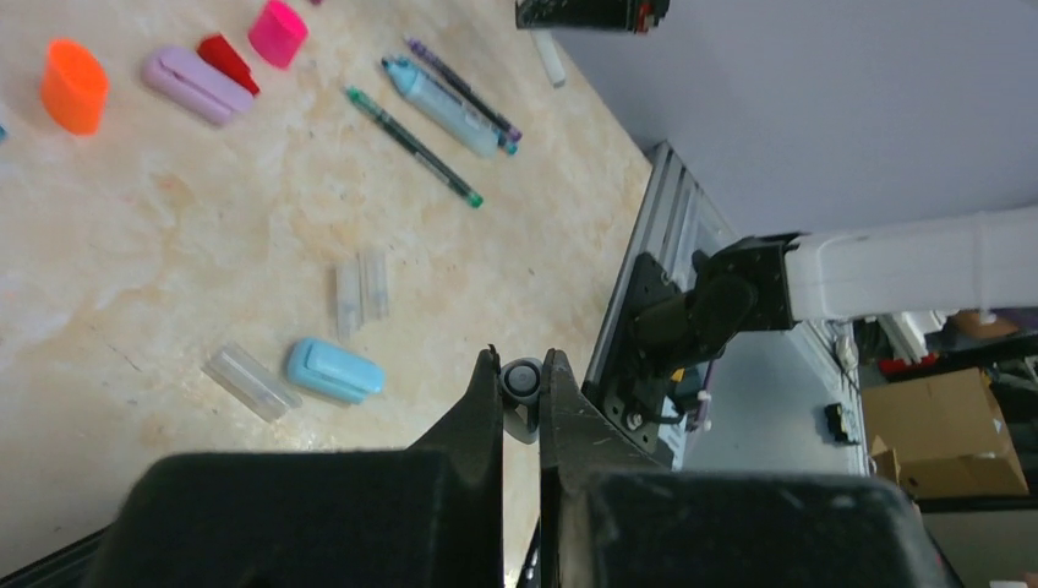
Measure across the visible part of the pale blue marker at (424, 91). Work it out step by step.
Actual size ≈ 10.3 cm
Opposite edges: (383, 59), (496, 149)
Size in the image = √((496 - 383)² + (149 - 59)²) = 144 px
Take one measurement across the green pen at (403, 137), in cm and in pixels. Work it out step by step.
Actual size ≈ 11.6 cm
Opposite edges: (347, 88), (480, 204)
Size in the image = √((480 - 347)² + (204 - 88)²) = 176 px
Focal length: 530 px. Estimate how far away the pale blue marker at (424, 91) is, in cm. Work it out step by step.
Depth = focal length × actual size / size in the image = 530 × 10.3 / 144 = 37.9 cm
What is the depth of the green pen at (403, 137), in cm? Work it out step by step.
Depth = focal length × actual size / size in the image = 530 × 11.6 / 176 = 34.9 cm
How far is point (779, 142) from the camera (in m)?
0.64
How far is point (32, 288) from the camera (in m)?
0.20
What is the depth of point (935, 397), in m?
3.02
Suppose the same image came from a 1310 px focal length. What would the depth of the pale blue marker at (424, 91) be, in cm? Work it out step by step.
Depth = focal length × actual size / size in the image = 1310 × 10.3 / 144 = 93.7 cm
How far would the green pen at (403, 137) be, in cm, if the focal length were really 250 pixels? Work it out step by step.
Depth = focal length × actual size / size in the image = 250 × 11.6 / 176 = 16.5 cm
